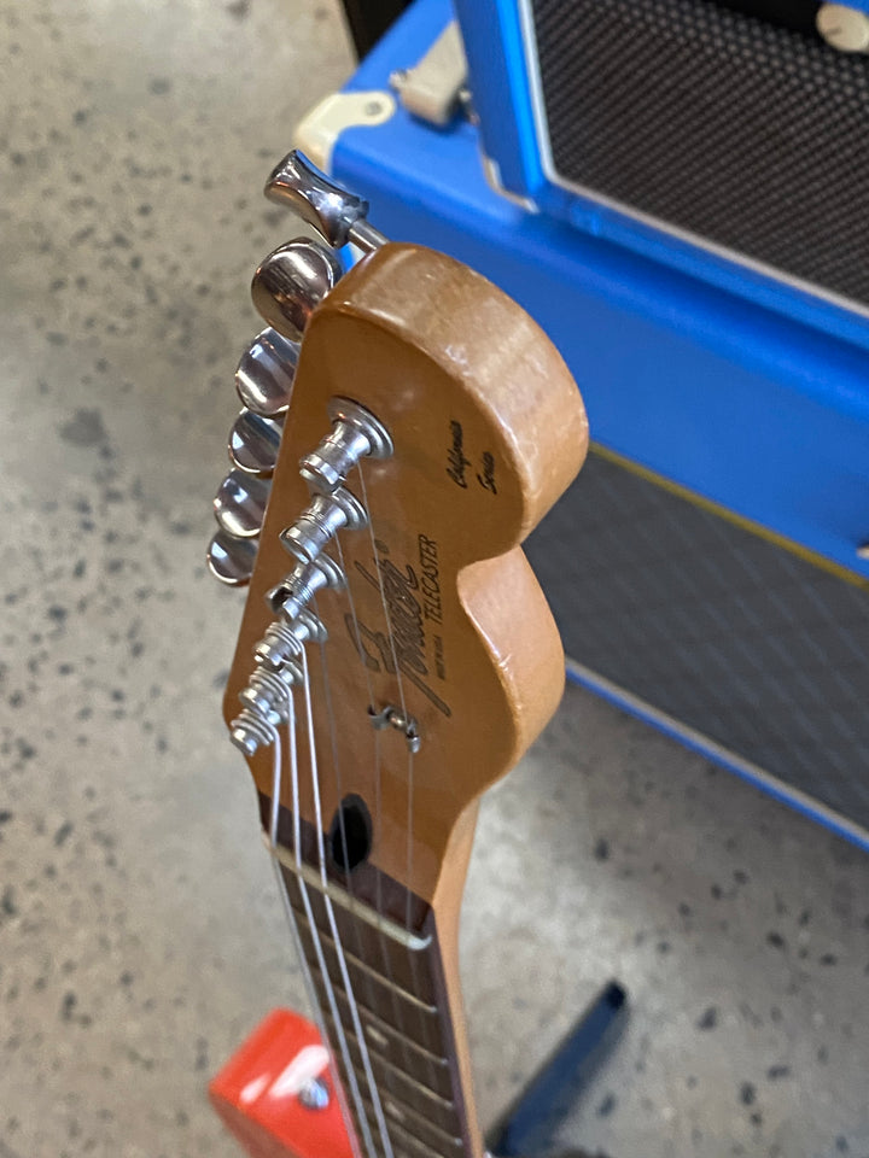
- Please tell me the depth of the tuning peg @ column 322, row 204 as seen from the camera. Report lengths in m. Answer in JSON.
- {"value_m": 0.328}
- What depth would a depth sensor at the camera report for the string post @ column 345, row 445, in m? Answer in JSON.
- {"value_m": 0.318}
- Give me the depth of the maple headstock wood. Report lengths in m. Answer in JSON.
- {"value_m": 0.334}
